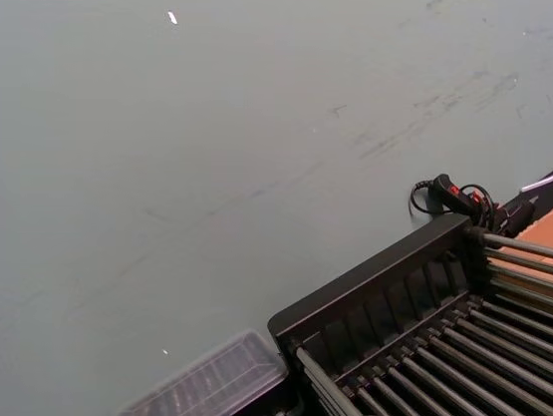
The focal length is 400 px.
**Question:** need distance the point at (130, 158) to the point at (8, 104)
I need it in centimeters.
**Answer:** I'd say 10.7cm.

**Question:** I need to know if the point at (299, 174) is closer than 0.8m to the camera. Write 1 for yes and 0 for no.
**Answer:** 1

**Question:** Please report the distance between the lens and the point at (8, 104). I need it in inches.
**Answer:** Maybe 13.1in.

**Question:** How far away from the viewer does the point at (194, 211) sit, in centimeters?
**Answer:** About 40.5cm.

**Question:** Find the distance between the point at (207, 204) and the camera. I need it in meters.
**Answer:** Roughly 0.407m.

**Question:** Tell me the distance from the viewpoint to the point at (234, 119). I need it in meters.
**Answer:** Its depth is about 0.395m.

